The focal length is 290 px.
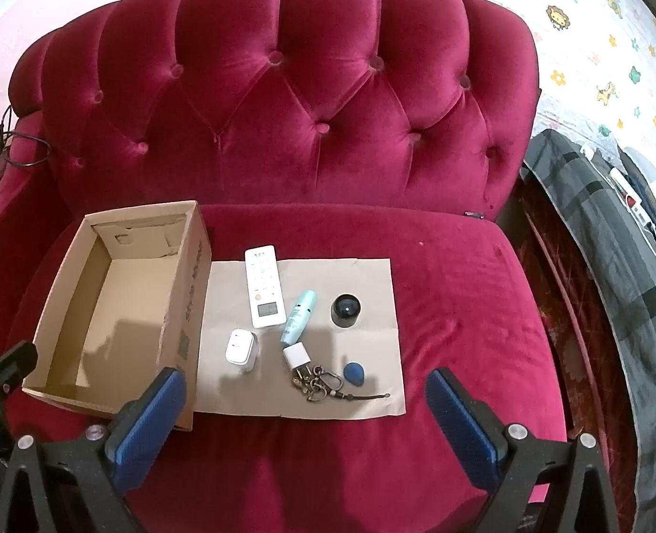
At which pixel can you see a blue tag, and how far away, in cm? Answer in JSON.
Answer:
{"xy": [354, 374], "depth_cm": 37.3}

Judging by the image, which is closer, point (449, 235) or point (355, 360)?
point (355, 360)

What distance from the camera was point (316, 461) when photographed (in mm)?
299

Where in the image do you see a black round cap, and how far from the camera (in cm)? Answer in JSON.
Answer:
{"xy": [345, 310], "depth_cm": 38.9}

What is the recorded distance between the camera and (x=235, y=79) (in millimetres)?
419

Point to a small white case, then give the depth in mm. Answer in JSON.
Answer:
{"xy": [239, 347], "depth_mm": 334}

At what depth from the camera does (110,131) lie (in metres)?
0.433

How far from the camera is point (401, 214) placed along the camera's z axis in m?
0.575

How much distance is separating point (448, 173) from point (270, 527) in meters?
0.667

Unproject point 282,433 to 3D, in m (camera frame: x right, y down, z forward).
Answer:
(-0.054, 0.206, 0.318)

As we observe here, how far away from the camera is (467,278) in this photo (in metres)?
0.487

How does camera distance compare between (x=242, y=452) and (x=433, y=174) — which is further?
(x=433, y=174)

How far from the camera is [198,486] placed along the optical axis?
0.257 metres

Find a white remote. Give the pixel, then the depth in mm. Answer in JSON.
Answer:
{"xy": [265, 287], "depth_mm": 422}

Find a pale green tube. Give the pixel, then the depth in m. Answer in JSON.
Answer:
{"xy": [299, 316], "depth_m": 0.393}

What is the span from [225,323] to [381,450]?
27.9cm

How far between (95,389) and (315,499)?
1.146 ft

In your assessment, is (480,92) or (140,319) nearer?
(140,319)

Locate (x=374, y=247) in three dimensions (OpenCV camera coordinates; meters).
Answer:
(0.080, -0.034, 0.508)

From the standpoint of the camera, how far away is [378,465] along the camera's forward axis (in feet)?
0.986

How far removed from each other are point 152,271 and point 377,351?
38.9 centimetres

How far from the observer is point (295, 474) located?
0.286 metres

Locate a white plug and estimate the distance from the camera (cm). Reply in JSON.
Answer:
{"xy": [296, 357], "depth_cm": 35.9}
